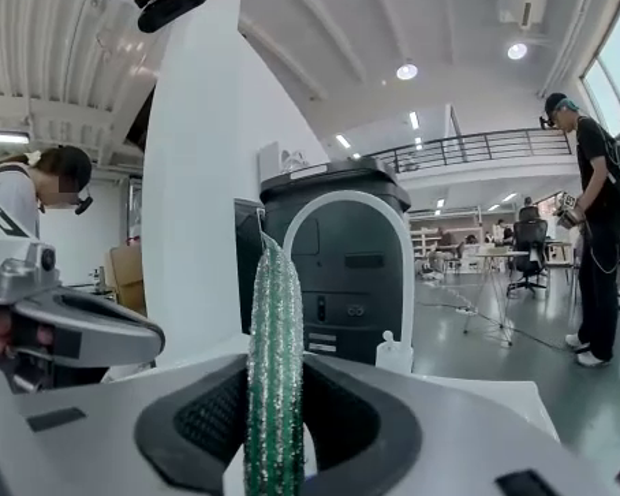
How far away does the surface at (123, 287) sit from the point where this was shot, in millimetres? Answer: 1032 mm
Range to the green scrubber @ (273, 379), in millimetres? Answer: 72 mm
Which is the closer of the two, the surface at (383, 109) or the surface at (191, 390)? Answer: The surface at (191, 390)
1000 mm — is the surface at (463, 334) closer than that to the camera? Write 1 for yes and 0 for no. Answer: 0
Camera-to-surface at (348, 310) range, in millimetres? Answer: 666 mm
How far from the camera would you say the surface at (355, 306) is, in millimetres? Answer: 660 mm
Camera-to-surface at (120, 250) range, in millimetres? Answer: 1063 mm
